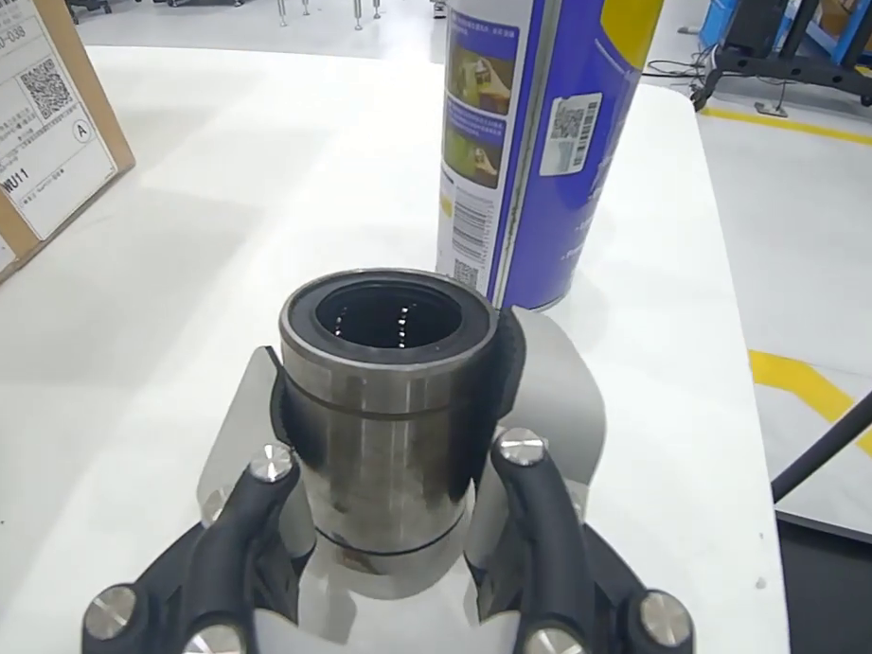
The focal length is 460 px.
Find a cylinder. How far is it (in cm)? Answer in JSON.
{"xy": [383, 356], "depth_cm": 9.1}
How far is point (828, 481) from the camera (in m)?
0.761
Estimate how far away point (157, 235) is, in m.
0.260
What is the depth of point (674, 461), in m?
0.154
